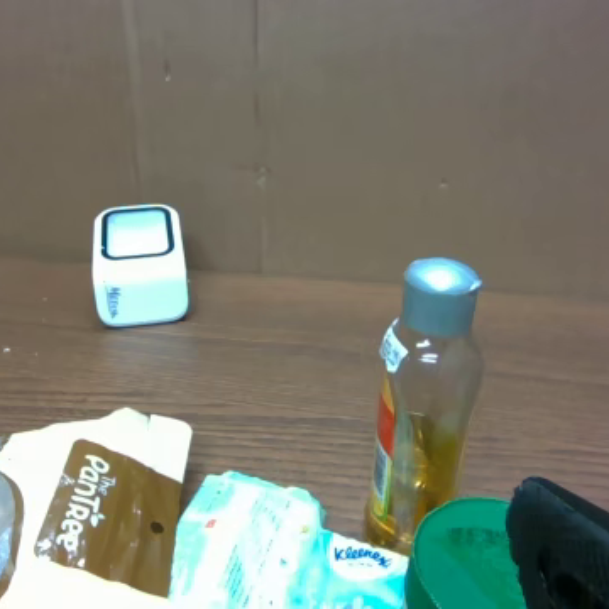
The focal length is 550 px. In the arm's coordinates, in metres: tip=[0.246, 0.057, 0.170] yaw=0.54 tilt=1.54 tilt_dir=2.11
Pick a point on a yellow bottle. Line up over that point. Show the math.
Yellow bottle: pixel (430, 354)
Going straight down, the gripper lands: below the picture
Offset right in the picture: about 0.078 m
Offset up in the picture: about 0.135 m
Picture right, in the arm's axes = (cos(yaw), sin(yaw)) = (cos(0.54), sin(0.54)) = (0.858, 0.514)
Picture up, in the arm's axes = (-sin(yaw), cos(yaw)) = (-0.514, 0.858)
Move = offset right * picture right + offset up * picture up = 0.078 * (0.858, 0.514) + 0.135 * (-0.514, 0.858) = (-0.002, 0.156) m
New position = tip + move = (0.246, 0.057) + (-0.002, 0.156) = (0.244, 0.213) m
Length of the move = sqrt((-0.002)^2 + 0.156^2) = 0.156 m
Lined up to begin with (within 0.02 m)? 0.156 >= 0.02, so no
